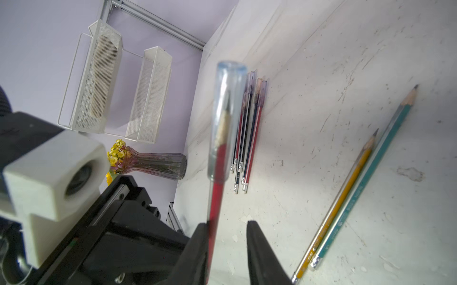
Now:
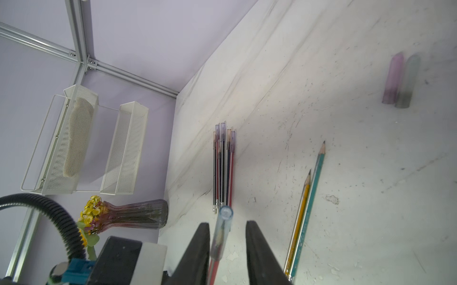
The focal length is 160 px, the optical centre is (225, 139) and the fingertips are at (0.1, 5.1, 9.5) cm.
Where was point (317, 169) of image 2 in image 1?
[391, 128]
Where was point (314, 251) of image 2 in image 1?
[360, 236]
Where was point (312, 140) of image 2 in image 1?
[390, 86]
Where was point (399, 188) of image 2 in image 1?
out of view
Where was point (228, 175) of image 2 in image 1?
[251, 133]
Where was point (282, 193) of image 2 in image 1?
[323, 158]
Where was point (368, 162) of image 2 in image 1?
out of view
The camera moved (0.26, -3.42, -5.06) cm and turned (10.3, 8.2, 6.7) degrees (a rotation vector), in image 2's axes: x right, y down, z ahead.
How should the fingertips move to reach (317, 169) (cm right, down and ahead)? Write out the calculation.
Same point in image 1: (391, 128)
Lens distortion: small
Without the rotation = (391, 128) rotated by (-10.3, -8.2, -6.7) degrees = (348, 141)
Disparity in x = 348 - 317 = 31 px
Pixels from centre = 348 - 225 = 123 px
Depth = (focal length * move right - pixels from centre * move ahead) / disparity = (160 * 0.26 - 123 * (-5.06)) / 31 = (41.6 - (-622.38)) / 31 = 663.98 / 31 = 21.4 cm
Right of the camera ≈ 12.2 cm
Down from the camera ≈ 3.8 cm
From the fingertips = (right, down, depth) - fingertips = (12.2, 3.8, 21.4) - (0.1, 5.1, 9.5) = (12.1, -1.3, 11.9) cm
If I closed now, would that point be between the fingertips? no
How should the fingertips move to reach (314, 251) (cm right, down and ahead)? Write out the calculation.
Same point in image 1: (360, 236)
Lens distortion: small
Without the rotation = (360, 236) rotated by (-10.3, -8.2, -6.7) degrees = (349, 250)
Disparity in x = 349 - 314 = 35 px
Pixels from centre = 349 - 225 = 124 px
Depth = (focal length * move right - pixels from centre * move ahead) / disparity = (160 * 0.26 - 124 * (-5.06)) / 35 = (41.6 - (-627.44)) / 35 = 669.04 / 35 = 19.1 cm
Right of the camera ≈ 10.6 cm
Down from the camera ≈ 12.6 cm
From the fingertips = (right, down, depth) - fingertips = (10.6, 12.6, 19.1) - (0.1, 5.1, 9.5) = (10.5, 7.5, 9.6) cm
If I closed now, would that point be between the fingertips? no
